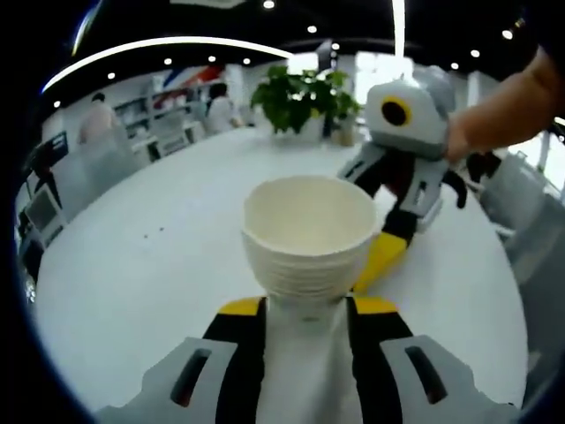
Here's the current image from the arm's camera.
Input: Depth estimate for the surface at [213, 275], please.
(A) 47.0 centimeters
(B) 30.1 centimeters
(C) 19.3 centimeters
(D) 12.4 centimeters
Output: (C)
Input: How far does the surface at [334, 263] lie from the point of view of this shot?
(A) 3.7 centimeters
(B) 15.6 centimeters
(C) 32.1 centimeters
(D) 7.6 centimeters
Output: (D)
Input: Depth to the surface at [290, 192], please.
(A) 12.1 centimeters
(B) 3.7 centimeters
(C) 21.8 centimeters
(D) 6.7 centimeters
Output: (A)
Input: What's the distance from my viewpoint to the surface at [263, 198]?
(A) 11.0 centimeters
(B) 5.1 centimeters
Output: (A)
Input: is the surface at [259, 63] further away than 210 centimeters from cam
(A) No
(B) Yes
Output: (B)
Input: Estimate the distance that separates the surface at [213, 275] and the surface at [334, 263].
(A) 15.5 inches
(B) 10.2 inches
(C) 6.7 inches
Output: (C)
